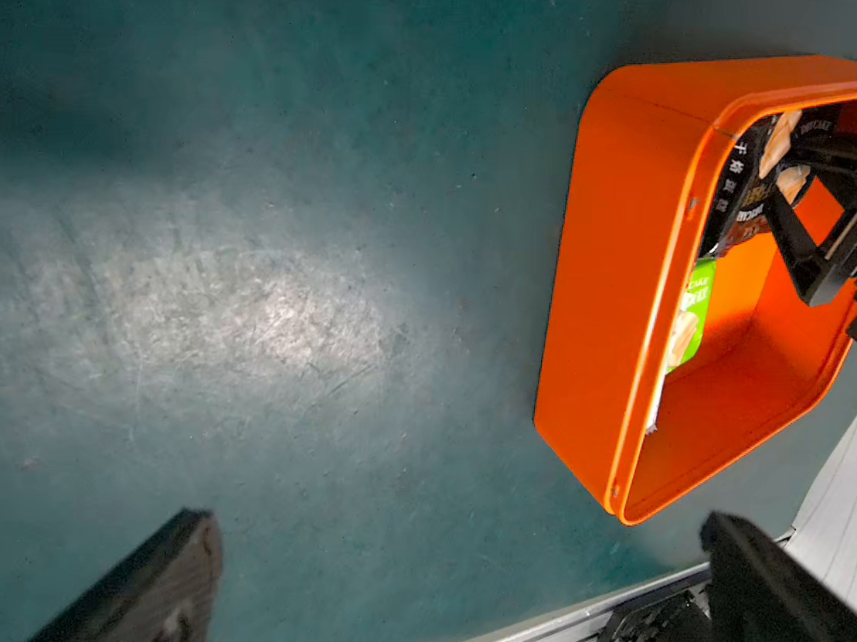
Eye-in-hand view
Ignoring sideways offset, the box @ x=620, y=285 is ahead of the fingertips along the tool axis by 103 mm.
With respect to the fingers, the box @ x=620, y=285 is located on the right.
